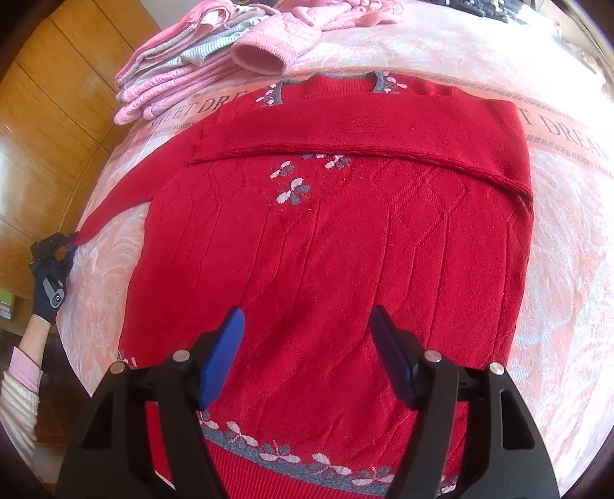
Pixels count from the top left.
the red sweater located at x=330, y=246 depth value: 181 mm
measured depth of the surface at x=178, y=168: 290 mm
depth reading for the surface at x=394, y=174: 188 mm
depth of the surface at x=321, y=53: 327 mm
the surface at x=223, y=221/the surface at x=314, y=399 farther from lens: The surface at x=223, y=221
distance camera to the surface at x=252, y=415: 150 mm
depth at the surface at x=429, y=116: 195 mm
